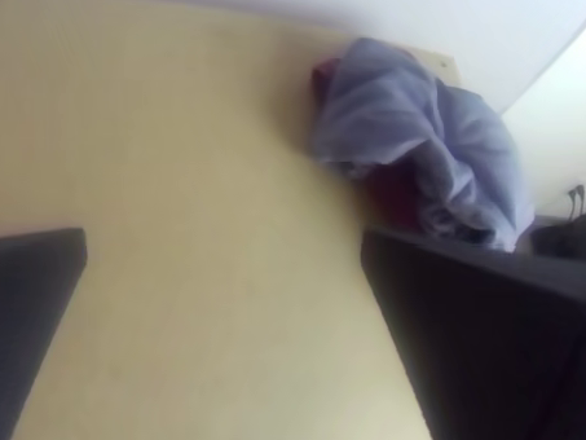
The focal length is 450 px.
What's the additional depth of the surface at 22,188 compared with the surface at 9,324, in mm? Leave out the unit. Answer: 285
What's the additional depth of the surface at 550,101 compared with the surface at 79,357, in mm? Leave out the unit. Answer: 506
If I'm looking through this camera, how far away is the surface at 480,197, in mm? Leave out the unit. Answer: 364
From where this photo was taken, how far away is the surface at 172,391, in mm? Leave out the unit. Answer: 338
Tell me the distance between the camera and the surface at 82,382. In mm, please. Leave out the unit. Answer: 319
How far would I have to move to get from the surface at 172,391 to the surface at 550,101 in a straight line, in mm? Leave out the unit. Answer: 905
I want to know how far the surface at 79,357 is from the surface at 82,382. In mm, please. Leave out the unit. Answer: 21
